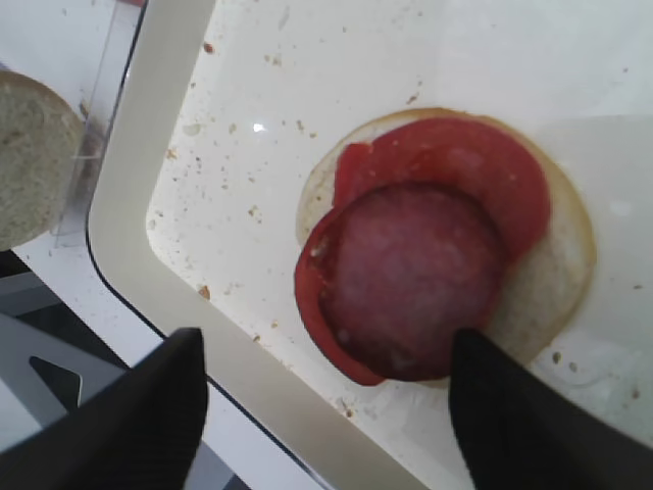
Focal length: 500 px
Prompt: Give the pixel coordinates of the pinkish-brown meat patty.
Response: x=413, y=276

Prompt: Where does the red tomato slice seen at x=480, y=162 lie vertically with respect to the gripper's line of approach, according to the wrist camera (m)? Round it. Just the number. Use signs: + is up.
Response: 0.04

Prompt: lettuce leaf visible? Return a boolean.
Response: false

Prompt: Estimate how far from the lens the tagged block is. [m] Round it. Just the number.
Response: not in the image

